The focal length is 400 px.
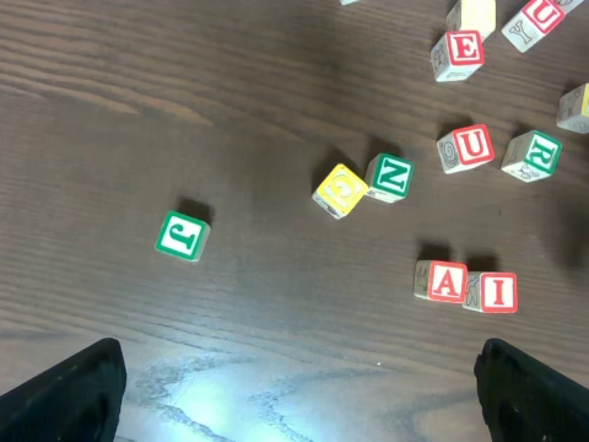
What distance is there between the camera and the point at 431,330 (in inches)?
13.01

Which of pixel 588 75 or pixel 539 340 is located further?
pixel 588 75

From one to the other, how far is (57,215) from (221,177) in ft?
0.43

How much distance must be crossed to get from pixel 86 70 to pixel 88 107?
0.03m

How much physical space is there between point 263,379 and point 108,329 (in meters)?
0.13

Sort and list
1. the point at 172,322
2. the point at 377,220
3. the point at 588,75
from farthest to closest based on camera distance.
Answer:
1. the point at 588,75
2. the point at 377,220
3. the point at 172,322

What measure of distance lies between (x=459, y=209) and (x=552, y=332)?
13.3cm

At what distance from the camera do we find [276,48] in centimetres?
34.3

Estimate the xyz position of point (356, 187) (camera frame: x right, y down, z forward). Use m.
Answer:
(0.047, -0.026, 0.305)

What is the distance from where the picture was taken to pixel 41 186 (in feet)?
1.03

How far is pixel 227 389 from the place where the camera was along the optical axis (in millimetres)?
312

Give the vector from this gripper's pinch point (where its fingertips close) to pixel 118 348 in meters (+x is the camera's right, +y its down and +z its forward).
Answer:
(-0.042, -0.004, -0.001)

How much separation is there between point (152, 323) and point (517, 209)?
0.32m

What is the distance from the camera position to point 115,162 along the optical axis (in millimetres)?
322

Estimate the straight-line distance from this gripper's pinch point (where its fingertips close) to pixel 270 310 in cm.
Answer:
23.0

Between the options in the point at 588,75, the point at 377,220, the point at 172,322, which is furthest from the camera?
the point at 588,75

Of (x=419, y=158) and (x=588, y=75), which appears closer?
(x=419, y=158)

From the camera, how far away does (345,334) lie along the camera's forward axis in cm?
32.4

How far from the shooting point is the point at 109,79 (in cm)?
32.8

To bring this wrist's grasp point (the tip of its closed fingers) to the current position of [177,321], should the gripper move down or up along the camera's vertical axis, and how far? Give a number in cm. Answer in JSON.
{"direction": "down", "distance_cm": 4.5}

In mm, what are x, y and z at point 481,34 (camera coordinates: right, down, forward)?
(156, -155, 329)

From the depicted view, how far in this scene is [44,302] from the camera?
307mm

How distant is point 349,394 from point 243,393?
8.4cm

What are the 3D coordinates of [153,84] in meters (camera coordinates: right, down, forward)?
(-0.117, -0.114, 0.331)

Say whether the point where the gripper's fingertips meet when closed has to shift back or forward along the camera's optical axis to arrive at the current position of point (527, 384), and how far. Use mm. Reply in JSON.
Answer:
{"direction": "back", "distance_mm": 21}

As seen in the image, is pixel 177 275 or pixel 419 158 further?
pixel 419 158

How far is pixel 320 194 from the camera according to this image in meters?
0.30
